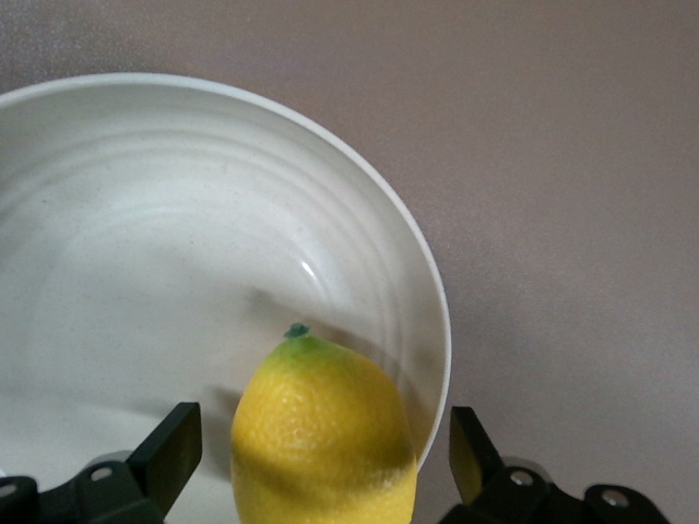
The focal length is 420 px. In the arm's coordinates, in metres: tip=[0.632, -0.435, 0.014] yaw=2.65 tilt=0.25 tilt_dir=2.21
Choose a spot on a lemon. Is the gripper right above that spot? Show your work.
Lemon: at (324, 431)
Spot straight below the gripper: (326, 426)
Offset right in the picture ≈ -0.006 m
Offset up in the picture ≈ 0.024 m
Picture right, in the arm's axes = (cos(yaw), sin(yaw)) = (cos(2.65), sin(2.65)) = (-0.882, 0.472)
Picture up, in the arm's axes = (-sin(yaw), cos(yaw)) = (-0.472, -0.882)
Move = offset right × picture right + offset up × picture up = -0.006 × (-0.882, 0.472) + 0.024 × (-0.472, -0.882) = (-0.006, -0.024) m
Goal = tip + move = (0.632, -0.435) + (-0.006, -0.024) = (0.626, -0.459) m
Length of the move = √((-0.006)² + (-0.024)²) = 0.025 m
Lined up (within 0.02 m)? 0.025 ≥ 0.02, so no
